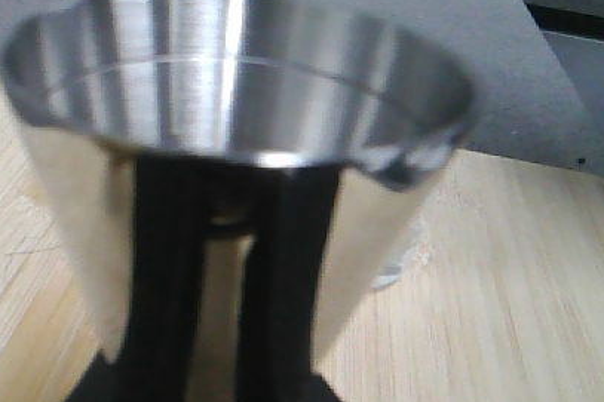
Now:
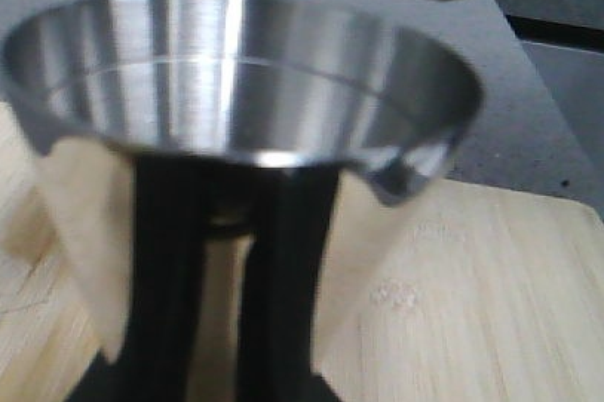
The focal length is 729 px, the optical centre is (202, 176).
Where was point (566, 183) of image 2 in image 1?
[582, 160]
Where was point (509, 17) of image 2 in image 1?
[529, 4]
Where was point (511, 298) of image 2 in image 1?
[525, 260]
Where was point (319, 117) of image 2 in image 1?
moved
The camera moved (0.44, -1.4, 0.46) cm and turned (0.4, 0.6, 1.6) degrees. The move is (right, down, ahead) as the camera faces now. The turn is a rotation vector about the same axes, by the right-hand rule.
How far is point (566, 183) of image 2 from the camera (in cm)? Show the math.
In image 1: (582, 160)
Lens distortion: small
Without the rotation = (582, 160) rotated by (-0.4, -0.6, -1.6) degrees = (572, 155)
Disparity in y = 155 - 183 = -28 px
Pixels from centre = 155 - 176 = -21 px
Depth = (focal length * move down - pixels from centre * move ahead) / disparity = (729 * (-1.4) - (-21) * 0.46) / (-28) = (-1020.6 - (-9.66)) / (-28) = -1010.94 / (-28) = 36.1 cm
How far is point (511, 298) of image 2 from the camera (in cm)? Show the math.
In image 1: (525, 260)
Lens distortion: small
Without the rotation = (525, 260) rotated by (-0.4, -0.6, -1.6) degrees = (518, 256)
Disparity in y = 256 - 298 = -42 px
Pixels from centre = 256 - 176 = 80 px
Depth = (focal length * move down - pixels from centre * move ahead) / disparity = (729 * (-1.4) - 80 * 0.46) / (-42) = (-1020.6 - 36.8) / (-42) = -1057.4 / (-42) = 25.2 cm
